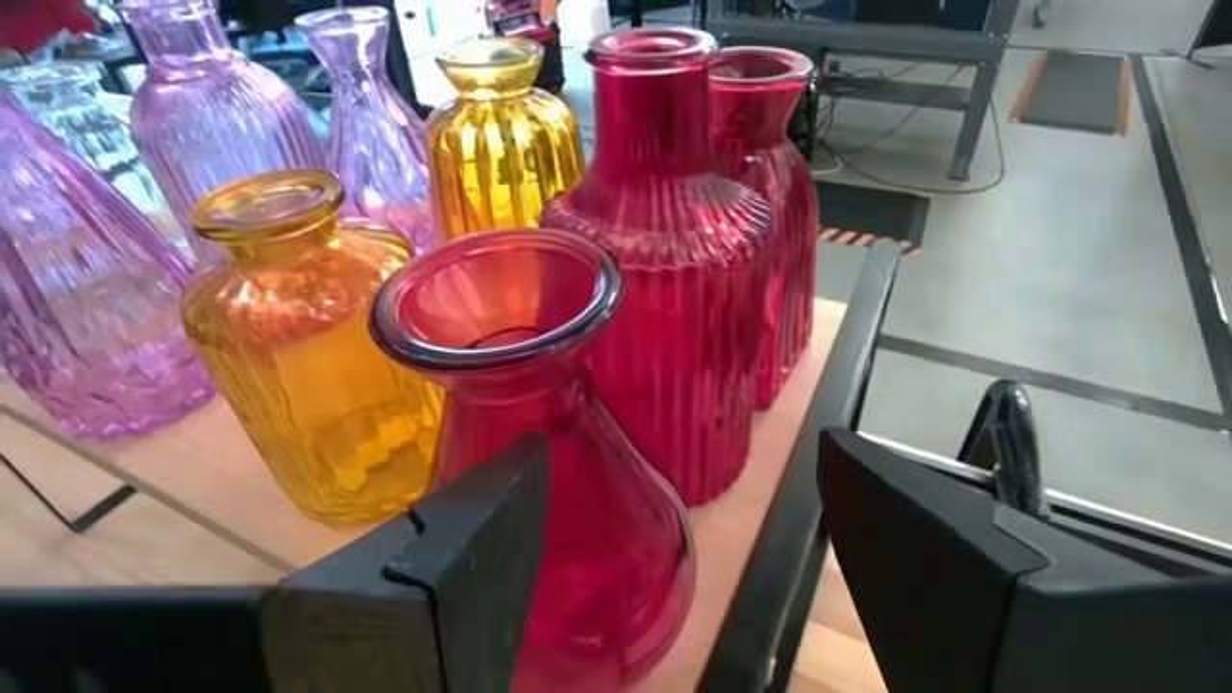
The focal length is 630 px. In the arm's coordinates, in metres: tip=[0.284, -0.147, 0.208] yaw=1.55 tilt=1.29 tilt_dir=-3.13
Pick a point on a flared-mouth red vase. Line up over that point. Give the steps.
Flared-mouth red vase: at (613, 530)
Going straight down, the gripper lands at: (695, 593)
Offset right in the image: about -0.016 m
Offset up in the image: about 0.000 m
Image right, in the arm's axes = (cos(yaw), sin(yaw)) = (cos(1.55), sin(1.55)) = (0.021, 1.000)
Image up, in the arm's axes = (-sin(yaw), cos(yaw)) = (-1.000, 0.021)
Move = offset right * image right + offset up * image up = -0.016 * (0.021, 1.000) + 0.000 * (-1.000, 0.021) = (0.000, -0.016) m
Goal = tip + move = (0.284, -0.147) + (0.000, -0.016) = (0.284, -0.163) m
Distance to move = sqrt(0.000^2 + (-0.016)^2) = 0.016 m
Lined up to begin with (within 0.02 m)? 0.016 < 0.02, so yes
